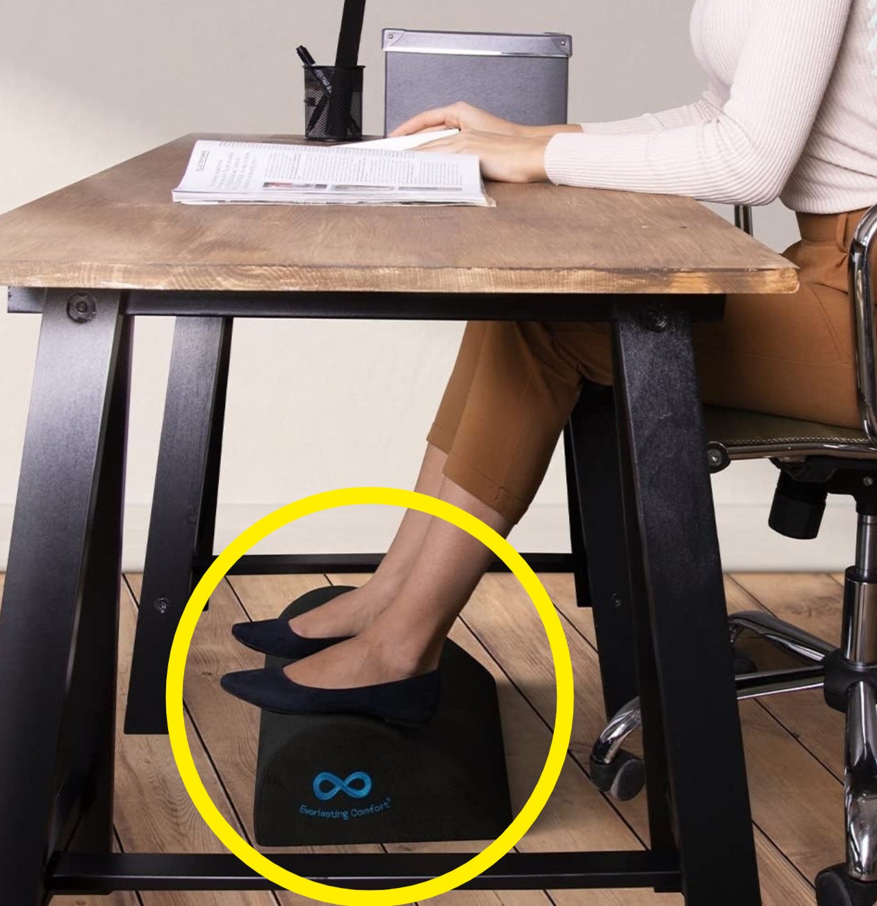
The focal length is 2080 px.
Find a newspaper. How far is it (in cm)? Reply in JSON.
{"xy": [327, 175], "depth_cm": 224.1}
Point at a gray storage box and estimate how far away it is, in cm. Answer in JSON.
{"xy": [477, 73], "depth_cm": 288.2}
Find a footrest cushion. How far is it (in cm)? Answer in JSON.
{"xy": [384, 768], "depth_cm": 253.5}
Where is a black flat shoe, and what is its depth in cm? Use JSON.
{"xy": [338, 701], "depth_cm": 247.9}
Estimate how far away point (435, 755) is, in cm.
254.8
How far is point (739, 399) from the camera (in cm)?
237.9
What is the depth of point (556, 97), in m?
2.896
